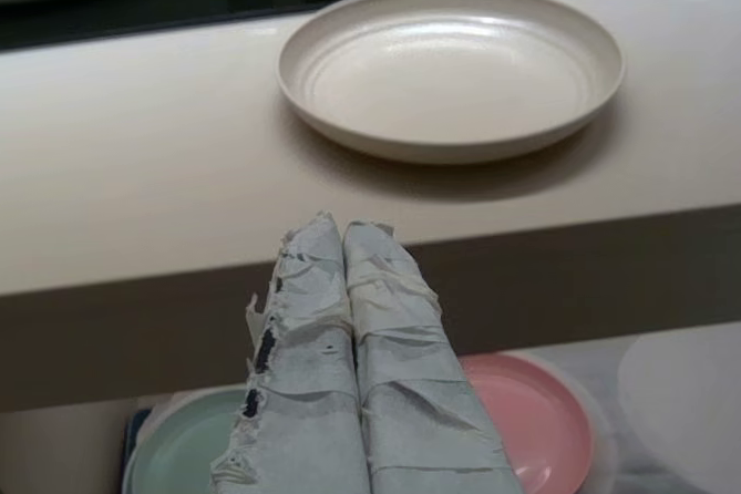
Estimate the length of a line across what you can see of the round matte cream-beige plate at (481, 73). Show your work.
True span ≈ 19.5 cm
Endpoints: (279, 73), (624, 73)
Span in the image = 624 - 279 = 345 px
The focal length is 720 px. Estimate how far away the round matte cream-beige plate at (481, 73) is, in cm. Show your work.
Distance = focal length × true span / span in the image = 720 × 19.5 / 345 = 40.7 cm
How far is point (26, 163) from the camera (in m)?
0.426
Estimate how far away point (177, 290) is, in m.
0.351
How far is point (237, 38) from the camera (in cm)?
51.8
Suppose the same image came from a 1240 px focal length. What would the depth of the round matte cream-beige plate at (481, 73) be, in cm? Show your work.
Distance = focal length × true span / span in the image = 1240 × 19.5 / 345 = 70.1 cm
